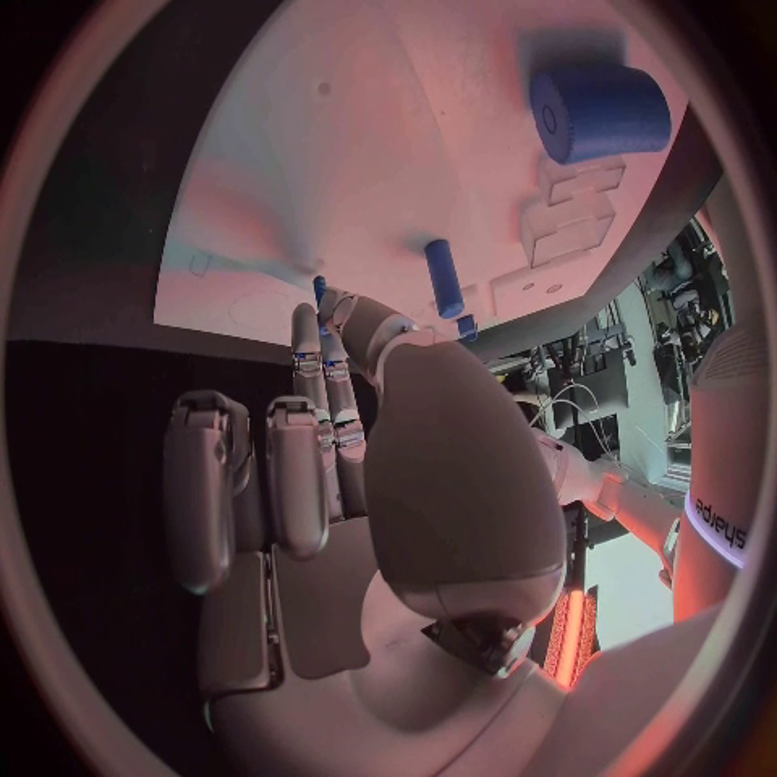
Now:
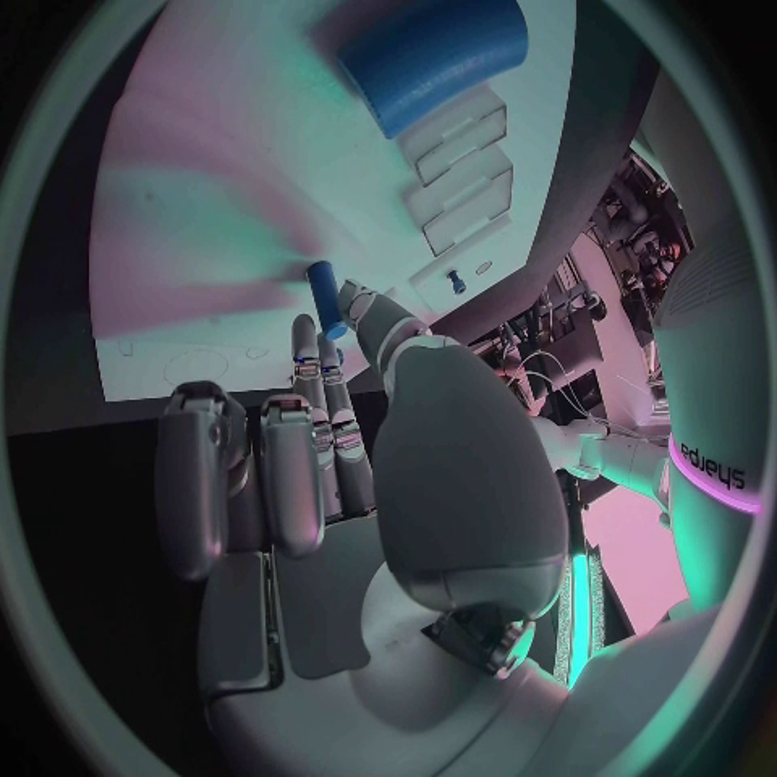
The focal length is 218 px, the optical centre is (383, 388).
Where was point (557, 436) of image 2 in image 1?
[583, 469]
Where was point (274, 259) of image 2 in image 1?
[394, 221]
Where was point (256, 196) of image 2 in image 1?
[409, 150]
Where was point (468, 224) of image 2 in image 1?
[564, 248]
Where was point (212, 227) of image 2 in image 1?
[353, 161]
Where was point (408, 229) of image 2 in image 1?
[512, 235]
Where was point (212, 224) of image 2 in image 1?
[355, 158]
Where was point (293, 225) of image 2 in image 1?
[427, 194]
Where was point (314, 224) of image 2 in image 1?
[444, 201]
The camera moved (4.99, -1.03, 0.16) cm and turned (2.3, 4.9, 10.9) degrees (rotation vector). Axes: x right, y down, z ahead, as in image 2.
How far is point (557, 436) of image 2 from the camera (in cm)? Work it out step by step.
In image 1: (583, 469)
Lens distortion: too large to triangulate
Depth: about 36.6 cm
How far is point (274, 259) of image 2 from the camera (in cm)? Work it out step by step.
In image 1: (394, 221)
Lens distortion: too large to triangulate
Depth: about 11.7 cm
